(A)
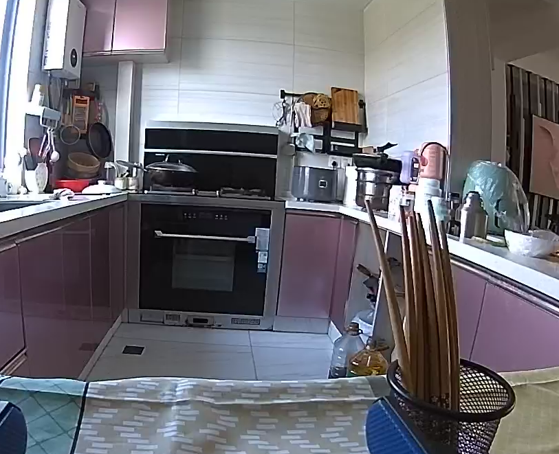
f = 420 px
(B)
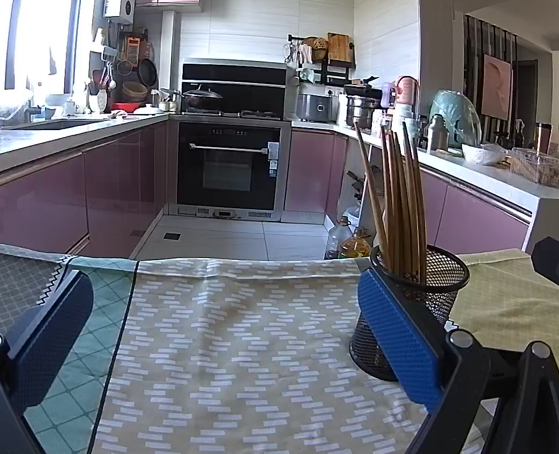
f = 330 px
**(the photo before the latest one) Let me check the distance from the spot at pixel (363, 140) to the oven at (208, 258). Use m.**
Roughly 1.40 m

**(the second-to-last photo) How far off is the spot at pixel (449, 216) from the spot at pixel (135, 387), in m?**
Roughly 1.40 m

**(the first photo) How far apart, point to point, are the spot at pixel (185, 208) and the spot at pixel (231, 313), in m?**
Roughly 0.67 m

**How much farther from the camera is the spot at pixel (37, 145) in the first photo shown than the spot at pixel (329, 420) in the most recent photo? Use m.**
1.74 m

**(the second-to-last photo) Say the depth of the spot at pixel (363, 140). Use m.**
Roughly 2.96 m

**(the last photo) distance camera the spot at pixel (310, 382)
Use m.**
Roughly 0.25 m

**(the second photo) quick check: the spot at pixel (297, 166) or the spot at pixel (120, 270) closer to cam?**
The spot at pixel (120, 270)

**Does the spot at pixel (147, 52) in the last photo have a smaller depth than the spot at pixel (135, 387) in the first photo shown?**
No

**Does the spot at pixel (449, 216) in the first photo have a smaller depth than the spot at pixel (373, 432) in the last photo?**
No

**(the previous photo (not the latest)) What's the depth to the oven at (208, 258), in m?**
Roughly 2.40 m

